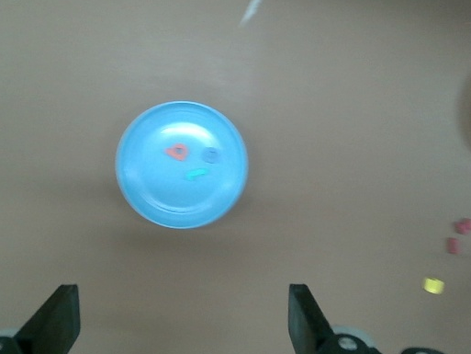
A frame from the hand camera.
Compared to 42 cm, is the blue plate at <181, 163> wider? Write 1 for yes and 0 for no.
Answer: 0
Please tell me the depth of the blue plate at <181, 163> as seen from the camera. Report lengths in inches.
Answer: 22.2
